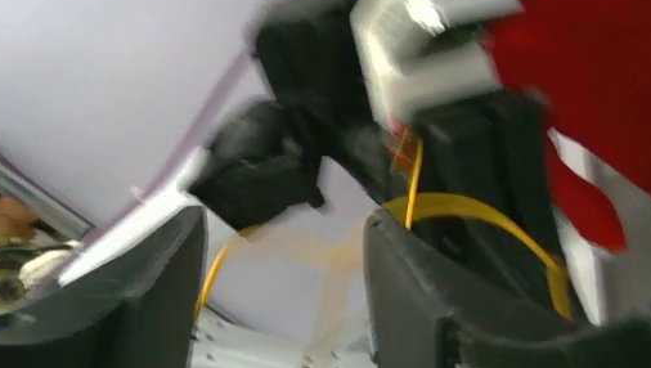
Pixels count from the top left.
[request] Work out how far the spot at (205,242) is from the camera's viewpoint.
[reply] About 144 mm from the camera.
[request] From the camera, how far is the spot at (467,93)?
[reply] It's about 243 mm away.
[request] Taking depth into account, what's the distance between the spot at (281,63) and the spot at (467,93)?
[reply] About 108 mm apart.
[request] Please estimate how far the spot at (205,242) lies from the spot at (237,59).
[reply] About 568 mm.
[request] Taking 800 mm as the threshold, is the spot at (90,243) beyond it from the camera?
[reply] no
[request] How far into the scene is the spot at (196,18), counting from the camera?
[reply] That's 651 mm.
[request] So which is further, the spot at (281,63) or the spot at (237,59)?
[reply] I'd go with the spot at (237,59).
